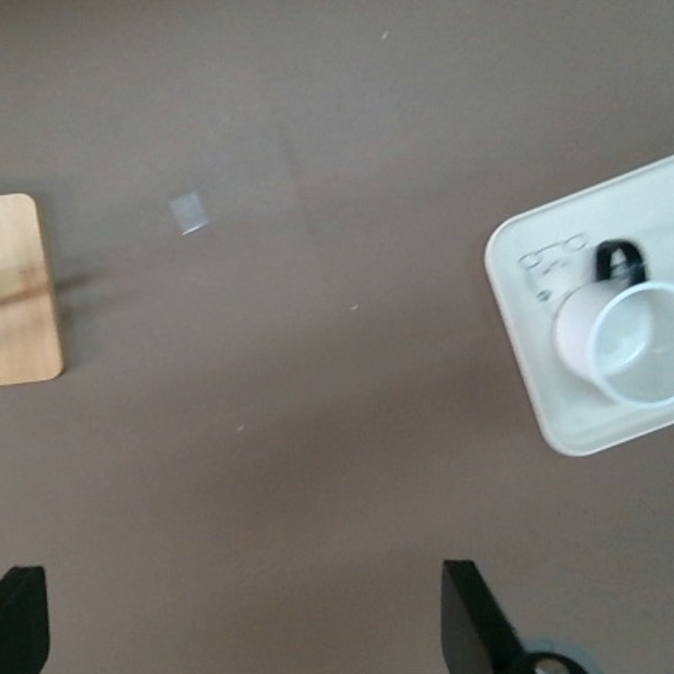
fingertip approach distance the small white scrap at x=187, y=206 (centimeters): 41.3
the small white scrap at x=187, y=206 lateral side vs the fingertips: left
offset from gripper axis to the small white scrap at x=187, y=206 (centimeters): left by 7.7, up by 12.7
